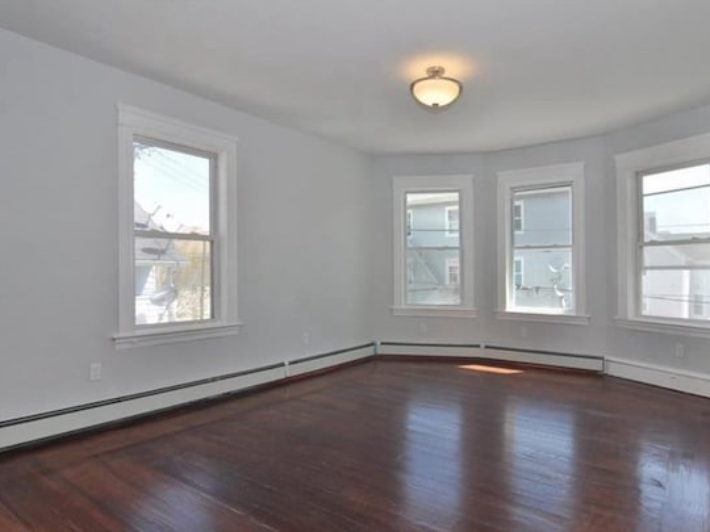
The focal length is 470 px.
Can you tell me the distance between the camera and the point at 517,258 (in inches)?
223

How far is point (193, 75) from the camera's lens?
11.9 feet

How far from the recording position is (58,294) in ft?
10.5

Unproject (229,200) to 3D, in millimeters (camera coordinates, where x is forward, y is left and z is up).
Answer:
(4323, 1139, 600)

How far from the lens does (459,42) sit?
118 inches

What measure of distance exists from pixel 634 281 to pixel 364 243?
3076mm

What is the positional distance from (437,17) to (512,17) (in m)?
0.44

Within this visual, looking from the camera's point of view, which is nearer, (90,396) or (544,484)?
(544,484)

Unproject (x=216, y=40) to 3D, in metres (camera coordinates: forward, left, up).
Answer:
(3.05, 0.89, 1.45)

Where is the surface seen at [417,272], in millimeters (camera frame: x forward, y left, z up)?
(6076, -821, -86)

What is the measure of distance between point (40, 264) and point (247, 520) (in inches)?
85.8

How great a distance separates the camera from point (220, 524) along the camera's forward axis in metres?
2.13

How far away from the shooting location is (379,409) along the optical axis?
12.5 ft

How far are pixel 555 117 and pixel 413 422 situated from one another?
3142 millimetres

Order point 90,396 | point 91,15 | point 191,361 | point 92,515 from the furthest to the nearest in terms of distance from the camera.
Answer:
point 191,361 → point 90,396 → point 91,15 → point 92,515

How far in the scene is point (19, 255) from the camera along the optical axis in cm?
304

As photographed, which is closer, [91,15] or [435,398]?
[91,15]

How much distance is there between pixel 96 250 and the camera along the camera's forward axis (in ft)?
11.2

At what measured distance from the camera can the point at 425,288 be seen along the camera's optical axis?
6.04m

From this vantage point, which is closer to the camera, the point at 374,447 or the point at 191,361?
the point at 374,447

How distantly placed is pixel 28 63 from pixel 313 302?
3.18 meters

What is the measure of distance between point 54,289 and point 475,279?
172 inches

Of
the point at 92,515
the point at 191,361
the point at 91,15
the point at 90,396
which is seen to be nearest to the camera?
the point at 92,515
